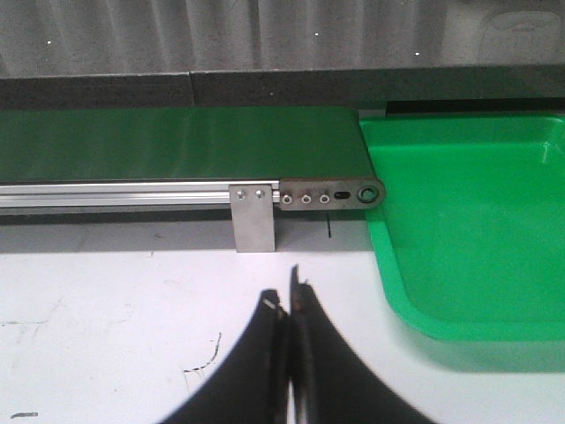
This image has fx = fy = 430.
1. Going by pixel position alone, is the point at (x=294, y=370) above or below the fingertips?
Below
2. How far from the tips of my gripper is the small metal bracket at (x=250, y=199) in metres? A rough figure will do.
0.23 meters
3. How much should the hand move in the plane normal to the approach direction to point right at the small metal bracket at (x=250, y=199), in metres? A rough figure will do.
Left: 0.03 meters, then down: 0.05 meters
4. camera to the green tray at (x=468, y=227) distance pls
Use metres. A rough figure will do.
0.39 meters
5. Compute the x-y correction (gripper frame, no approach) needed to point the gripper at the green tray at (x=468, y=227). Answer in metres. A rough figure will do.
Right: 0.16 meters, then down: 0.09 meters
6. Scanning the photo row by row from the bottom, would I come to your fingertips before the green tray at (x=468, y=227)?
Yes
